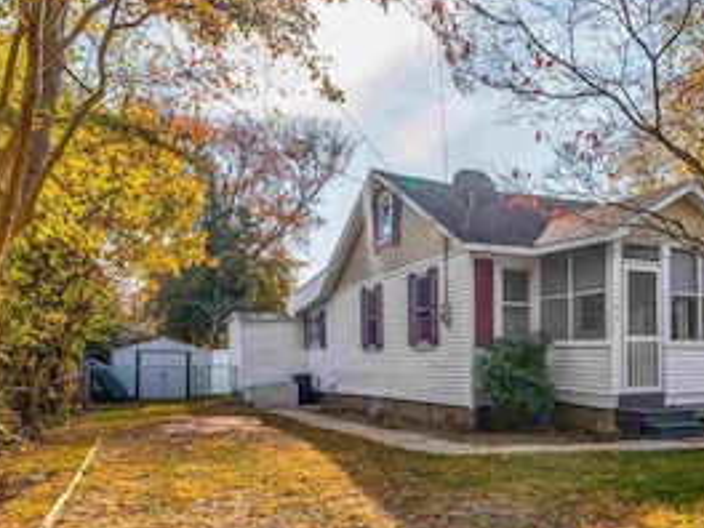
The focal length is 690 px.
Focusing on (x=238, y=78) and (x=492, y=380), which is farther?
(x=492, y=380)

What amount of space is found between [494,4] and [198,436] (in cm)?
964

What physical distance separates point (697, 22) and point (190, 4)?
4.21 metres

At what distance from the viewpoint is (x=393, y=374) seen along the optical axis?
14.8m

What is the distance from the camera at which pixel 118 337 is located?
94.2 feet

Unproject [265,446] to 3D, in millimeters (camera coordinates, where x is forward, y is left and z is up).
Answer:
(11149, 1279, -2943)

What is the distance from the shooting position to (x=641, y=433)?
992cm

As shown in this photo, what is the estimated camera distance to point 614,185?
7.10 m

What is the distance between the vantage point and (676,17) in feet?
18.6

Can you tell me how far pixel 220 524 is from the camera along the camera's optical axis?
613cm

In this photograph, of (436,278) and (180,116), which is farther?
(436,278)

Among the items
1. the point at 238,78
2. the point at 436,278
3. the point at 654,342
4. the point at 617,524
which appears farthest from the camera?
the point at 436,278

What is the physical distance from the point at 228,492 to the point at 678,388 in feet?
23.5

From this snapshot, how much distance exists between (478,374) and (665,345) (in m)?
3.12

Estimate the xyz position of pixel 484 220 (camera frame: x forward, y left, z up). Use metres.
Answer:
(12.88, -2.54, 0.77)

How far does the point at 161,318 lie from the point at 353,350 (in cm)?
1987

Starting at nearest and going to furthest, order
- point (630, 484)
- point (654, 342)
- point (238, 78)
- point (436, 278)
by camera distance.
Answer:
point (630, 484), point (238, 78), point (654, 342), point (436, 278)

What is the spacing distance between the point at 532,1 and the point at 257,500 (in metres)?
5.30

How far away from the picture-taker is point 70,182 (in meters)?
10.8

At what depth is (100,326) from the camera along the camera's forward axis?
15835 mm

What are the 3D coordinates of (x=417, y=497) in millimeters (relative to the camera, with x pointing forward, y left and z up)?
(6734, -678, -2363)

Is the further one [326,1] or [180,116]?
[180,116]

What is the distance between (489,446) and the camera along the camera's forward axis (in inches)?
385
